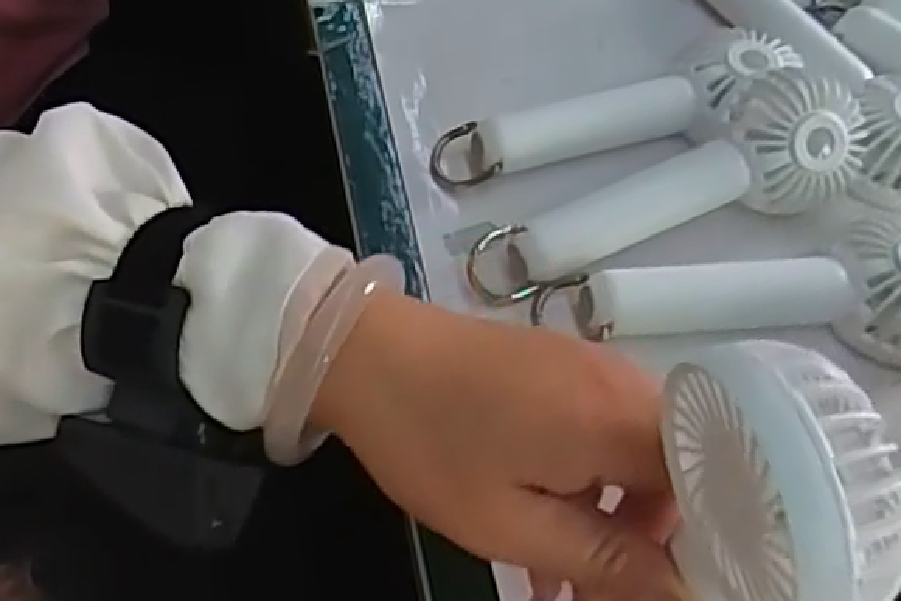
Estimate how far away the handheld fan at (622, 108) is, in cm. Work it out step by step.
Endpoints: (436, 183), (798, 54)
Physical span ≈ 16.2 cm
Span in the image = √((798 - 436)² + (183 - 54)²) = 384 px
Focal length ≈ 920 px
Depth = focal length × physical span / span in the image = 920 × 16.2 / 384 = 38.8 cm
